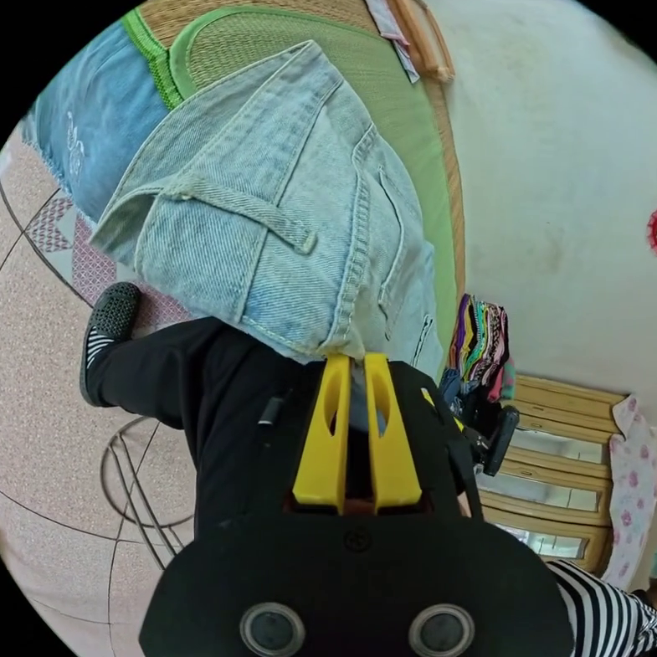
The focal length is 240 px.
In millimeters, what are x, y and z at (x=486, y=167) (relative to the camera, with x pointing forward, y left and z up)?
(770, -657, 749)

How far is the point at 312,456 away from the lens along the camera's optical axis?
0.068m

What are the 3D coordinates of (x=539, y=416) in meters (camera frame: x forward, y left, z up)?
(1.436, -1.849, -0.714)

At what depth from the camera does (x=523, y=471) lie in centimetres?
134.0

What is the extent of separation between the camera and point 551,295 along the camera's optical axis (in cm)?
101.5

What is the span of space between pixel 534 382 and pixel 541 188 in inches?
69.47

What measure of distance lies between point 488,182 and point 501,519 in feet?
7.960

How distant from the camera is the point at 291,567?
35mm

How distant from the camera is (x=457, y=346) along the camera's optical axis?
1.190 metres

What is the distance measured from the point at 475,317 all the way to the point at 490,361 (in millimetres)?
272

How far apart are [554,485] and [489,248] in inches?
81.32

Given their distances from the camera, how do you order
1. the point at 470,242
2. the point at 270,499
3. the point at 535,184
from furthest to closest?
the point at 470,242 → the point at 535,184 → the point at 270,499

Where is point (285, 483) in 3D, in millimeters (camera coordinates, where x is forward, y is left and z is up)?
(60, 14, -45)

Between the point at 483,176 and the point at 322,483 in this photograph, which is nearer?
the point at 322,483

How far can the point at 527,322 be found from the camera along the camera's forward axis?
4.166ft

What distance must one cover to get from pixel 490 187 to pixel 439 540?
1278 millimetres

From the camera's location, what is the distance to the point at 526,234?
87.9cm

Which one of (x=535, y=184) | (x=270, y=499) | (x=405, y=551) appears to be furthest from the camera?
(x=535, y=184)

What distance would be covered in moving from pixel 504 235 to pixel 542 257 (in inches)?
9.82

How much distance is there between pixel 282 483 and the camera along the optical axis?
6.0 centimetres

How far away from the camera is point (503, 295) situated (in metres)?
1.240

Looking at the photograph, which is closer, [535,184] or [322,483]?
[322,483]

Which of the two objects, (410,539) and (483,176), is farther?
(483,176)
